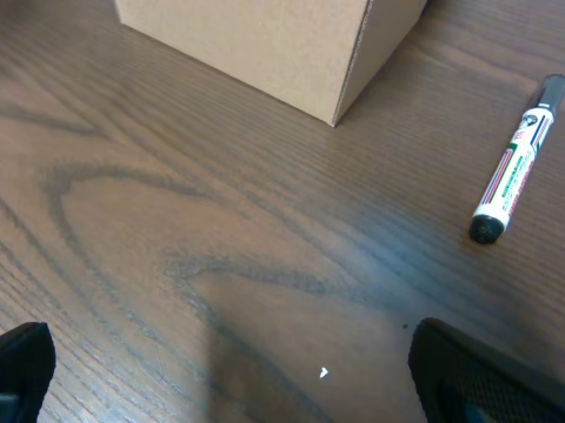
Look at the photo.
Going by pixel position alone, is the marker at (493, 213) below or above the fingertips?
Above.
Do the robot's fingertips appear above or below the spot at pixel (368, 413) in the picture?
Above.
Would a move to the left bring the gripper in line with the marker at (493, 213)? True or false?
False.
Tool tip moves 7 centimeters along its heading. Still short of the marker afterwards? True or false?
True.
